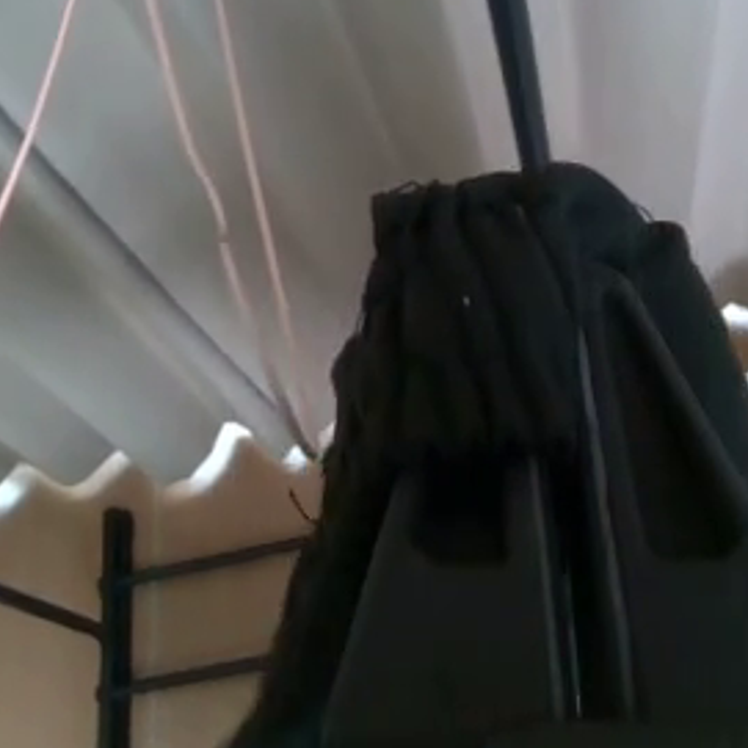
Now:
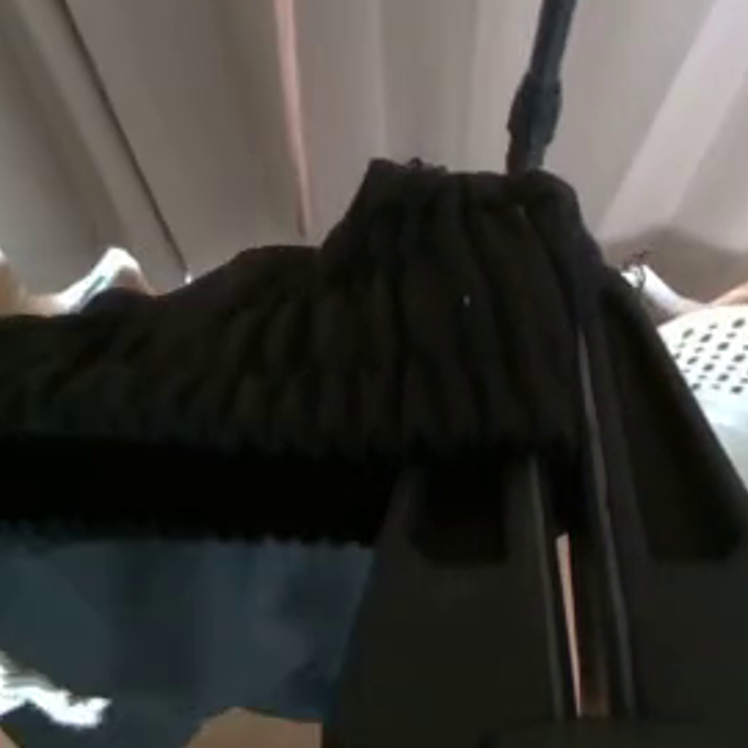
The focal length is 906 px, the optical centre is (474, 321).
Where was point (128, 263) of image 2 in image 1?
[242, 433]
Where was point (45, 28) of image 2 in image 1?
[102, 251]
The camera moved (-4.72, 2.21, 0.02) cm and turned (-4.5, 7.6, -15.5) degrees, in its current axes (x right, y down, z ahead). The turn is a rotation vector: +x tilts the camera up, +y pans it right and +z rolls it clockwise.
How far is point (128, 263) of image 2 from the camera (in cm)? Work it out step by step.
Same point in image 1: (242, 433)
Lens distortion: small
With the camera's turn undone = (242, 433) rotated by (4.5, -7.6, 15.5) degrees = (98, 280)
Parallax in x = 98 - 128 = -30 px
Pixels from centre = 98 - 474 = -376 px
Depth = (focal length * move right - pixels from centre * move ahead) / parallax = (906 * (-4.72) - (-376) * 0.02) / (-30) = (-4276.32 - (-7.52)) / (-30) = -4268.8 / (-30) = 142.3 cm
